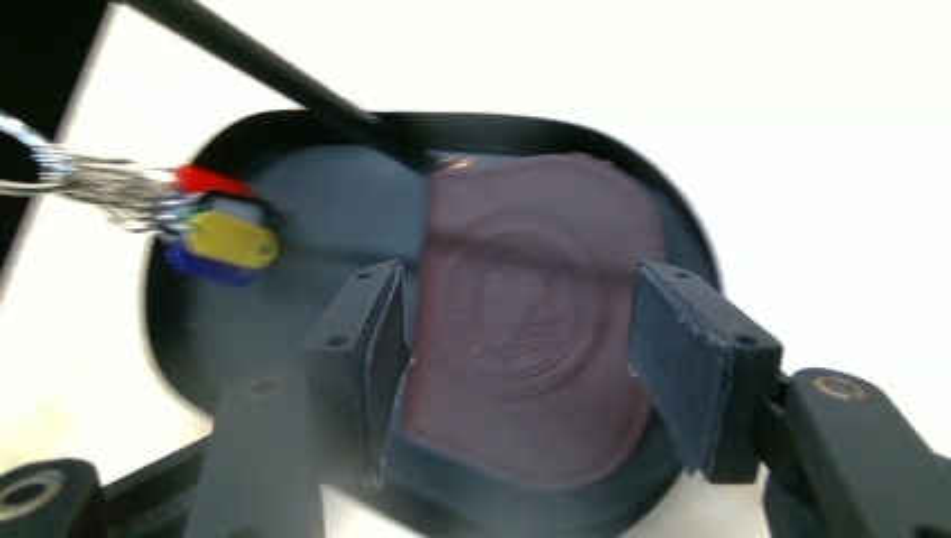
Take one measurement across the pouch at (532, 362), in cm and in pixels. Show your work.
Actual size ≈ 10.5 cm
Edges: (521, 482), (552, 156)
Size in pixels = √((552 − 521)² + (482 − 156)²) = 327 px
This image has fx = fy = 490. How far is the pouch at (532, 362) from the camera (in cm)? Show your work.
Distance = focal length × actual size / size in pixels = 490 × 10.5 / 327 = 15.7 cm
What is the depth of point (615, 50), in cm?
19.9
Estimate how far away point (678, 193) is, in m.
0.145
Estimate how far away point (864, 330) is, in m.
0.144
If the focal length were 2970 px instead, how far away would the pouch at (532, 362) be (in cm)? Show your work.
Distance = focal length × actual size / size in pixels = 2970 × 10.5 / 327 = 95.4 cm
